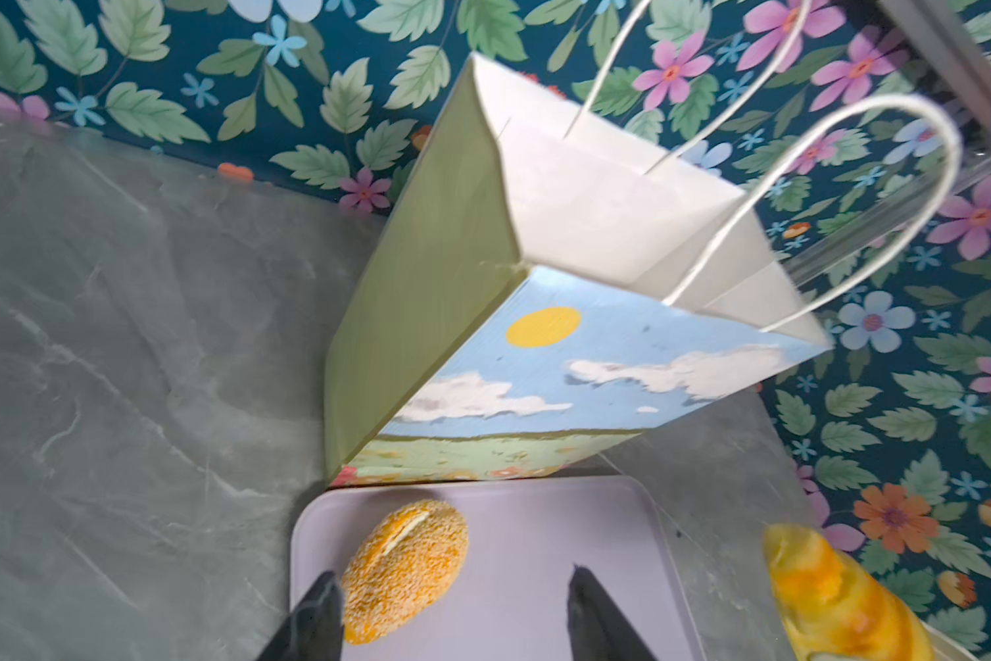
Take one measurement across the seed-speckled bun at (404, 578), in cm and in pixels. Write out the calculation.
Real size ~ 5.8 cm
Edge pixels: (366, 540), (430, 604)
Size in pixels = sqrt((430 - 366)**2 + (604 - 540)**2) = 91 px
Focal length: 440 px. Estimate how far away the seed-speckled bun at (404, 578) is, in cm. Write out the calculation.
Distance from the camera = focal length * real size / size in pixels = 440 * 5.8 / 91 = 28.0 cm
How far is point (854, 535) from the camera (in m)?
0.668
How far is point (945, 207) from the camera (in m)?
0.620
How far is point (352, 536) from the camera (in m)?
0.330
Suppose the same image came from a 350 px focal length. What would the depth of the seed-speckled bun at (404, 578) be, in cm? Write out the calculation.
Distance from the camera = focal length * real size / size in pixels = 350 * 5.8 / 91 = 22.3 cm
